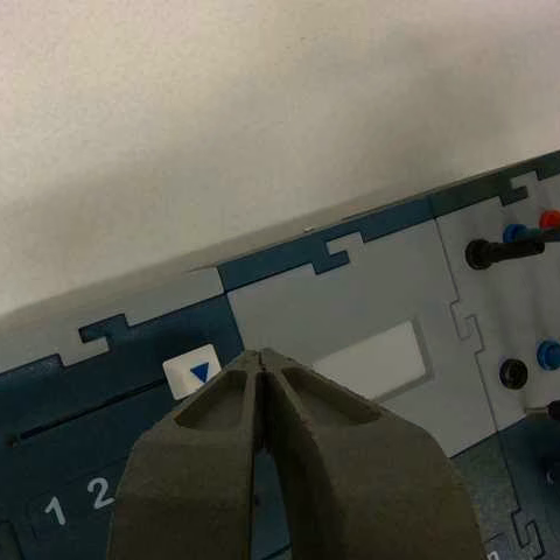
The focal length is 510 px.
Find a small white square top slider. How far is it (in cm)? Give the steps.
Location: (191, 368)
Edges: (168, 382), (218, 361)
Apparent span = sqrt((218 - 168)^2 + (382 - 361)^2) = 54 px
Physical span ≈ 1.8 cm
Depth = focal length * physical span / apparent span = 510 * 1.8 / 54 = 17.0 cm
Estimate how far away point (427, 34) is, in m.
0.320
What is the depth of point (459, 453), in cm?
21.6
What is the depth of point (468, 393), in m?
0.217
